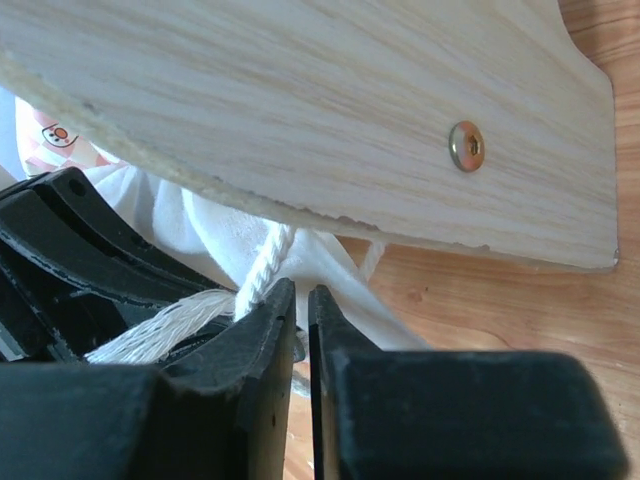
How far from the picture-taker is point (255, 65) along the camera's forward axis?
0.224ft

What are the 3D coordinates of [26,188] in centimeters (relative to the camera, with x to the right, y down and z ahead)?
(-10.9, -1.9, 15.8)

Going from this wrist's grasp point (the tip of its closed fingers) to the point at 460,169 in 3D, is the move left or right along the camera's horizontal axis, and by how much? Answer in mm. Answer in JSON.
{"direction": "right", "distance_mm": 39}

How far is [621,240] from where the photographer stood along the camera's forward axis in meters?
0.158

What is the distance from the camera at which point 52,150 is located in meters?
0.261

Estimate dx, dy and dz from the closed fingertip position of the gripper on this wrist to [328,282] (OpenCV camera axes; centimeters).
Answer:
(0.9, -0.2, 0.6)

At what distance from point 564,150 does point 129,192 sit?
171 mm

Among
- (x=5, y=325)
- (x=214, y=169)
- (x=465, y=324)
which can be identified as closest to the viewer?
(x=214, y=169)

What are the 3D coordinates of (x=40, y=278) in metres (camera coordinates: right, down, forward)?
(-0.098, 0.014, 0.149)

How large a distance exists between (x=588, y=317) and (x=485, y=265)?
0.048 meters

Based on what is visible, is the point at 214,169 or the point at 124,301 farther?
the point at 124,301

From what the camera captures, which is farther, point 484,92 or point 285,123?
point 484,92

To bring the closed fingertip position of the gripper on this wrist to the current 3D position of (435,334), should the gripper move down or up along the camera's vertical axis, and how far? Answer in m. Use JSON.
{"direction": "down", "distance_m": 0.031}

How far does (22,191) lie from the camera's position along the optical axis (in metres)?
0.156

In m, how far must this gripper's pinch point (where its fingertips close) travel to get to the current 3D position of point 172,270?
0.060

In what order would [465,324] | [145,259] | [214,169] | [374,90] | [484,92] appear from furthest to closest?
[465,324] → [145,259] → [484,92] → [374,90] → [214,169]

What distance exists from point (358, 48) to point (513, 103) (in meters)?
0.058

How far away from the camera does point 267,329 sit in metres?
0.101

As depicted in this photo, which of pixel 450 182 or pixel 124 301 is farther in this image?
pixel 124 301

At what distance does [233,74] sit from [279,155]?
0.047 ft

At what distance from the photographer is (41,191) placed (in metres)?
0.159

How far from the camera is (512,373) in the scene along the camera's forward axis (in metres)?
0.033

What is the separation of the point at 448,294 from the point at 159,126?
18.4 cm

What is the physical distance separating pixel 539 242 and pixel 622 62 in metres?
0.099

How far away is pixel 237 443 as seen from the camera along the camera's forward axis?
0.065 m

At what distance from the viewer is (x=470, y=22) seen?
10.7cm

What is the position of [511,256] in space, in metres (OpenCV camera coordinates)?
(0.051, 0.004, 0.115)
